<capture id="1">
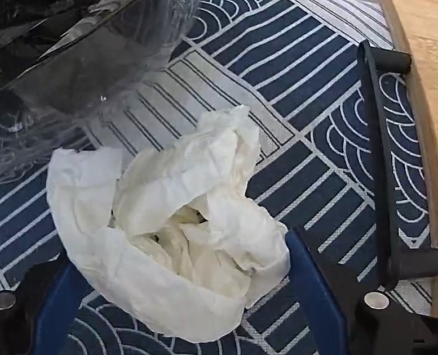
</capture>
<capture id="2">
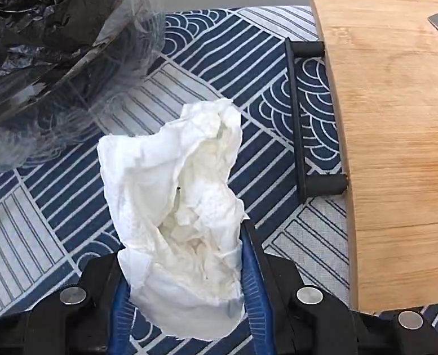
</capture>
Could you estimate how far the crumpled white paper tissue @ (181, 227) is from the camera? 3.9 inches
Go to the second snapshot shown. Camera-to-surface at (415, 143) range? 7.3 inches
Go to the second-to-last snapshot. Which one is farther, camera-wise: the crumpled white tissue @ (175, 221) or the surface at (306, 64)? the surface at (306, 64)
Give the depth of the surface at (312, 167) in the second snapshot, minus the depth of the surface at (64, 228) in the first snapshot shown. 4.4 inches
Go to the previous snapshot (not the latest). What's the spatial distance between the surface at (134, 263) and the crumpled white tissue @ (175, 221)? 0.9 inches
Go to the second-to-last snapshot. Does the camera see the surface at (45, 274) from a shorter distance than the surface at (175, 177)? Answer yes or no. yes
